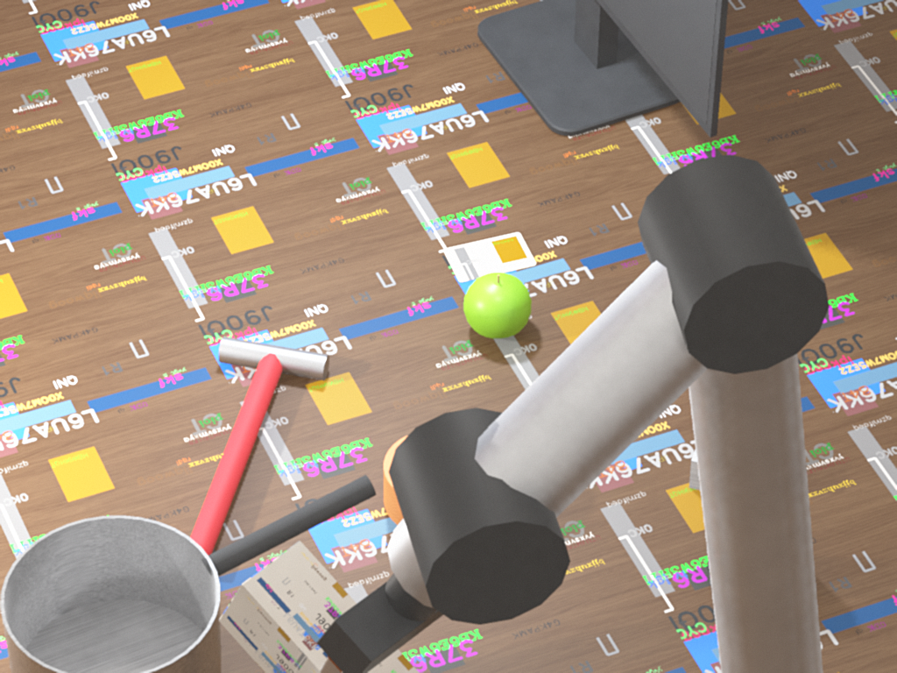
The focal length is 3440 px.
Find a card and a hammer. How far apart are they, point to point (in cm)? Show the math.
Card: at (490, 257), depth: about 363.1 cm
Hammer: at (249, 421), depth: about 341.9 cm
Difference across the image: about 29.5 cm
Depth difference = 363.1 - 341.9 = 21.2 cm
Straight-line distance = sqrt(difference across the image^2 + depth difference^2) = sqrt(29.5^2 + 21.2^2) = 36.3 cm
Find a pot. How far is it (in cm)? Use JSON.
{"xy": [134, 591], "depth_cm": 326.8}
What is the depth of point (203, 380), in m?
3.50
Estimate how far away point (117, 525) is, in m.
3.21
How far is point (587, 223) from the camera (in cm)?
367.2
